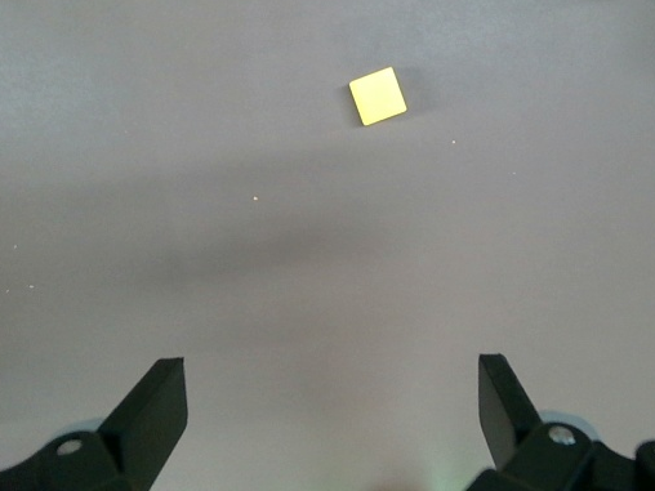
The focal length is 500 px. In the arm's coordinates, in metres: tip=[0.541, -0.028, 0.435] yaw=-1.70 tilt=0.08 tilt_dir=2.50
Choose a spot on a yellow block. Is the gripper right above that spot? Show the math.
Yellow block: at (378, 97)
Going straight down, the gripper lands at: (366, 166)
Error right in the image ≈ 0.014 m
Error up in the image ≈ 0.081 m
Image right, in the arm's axes = (cos(yaw), sin(yaw)) = (cos(-1.70), sin(-1.70)) = (-0.129, -0.992)
Image up, in the arm's axes = (-sin(yaw), cos(yaw)) = (0.992, -0.129)
Move = error right × image right + error up × image up = 0.014 × (-0.129, -0.992) + 0.081 × (0.992, -0.129) = (0.079, -0.024) m
New position = tip + move = (0.541, -0.028) + (0.079, -0.024) = (0.620, -0.052) m
Length of the move = √(0.079² + (-0.024)²) = 0.083 m
Lined up (within 0.02 m)? 0.083 ≥ 0.02, so no
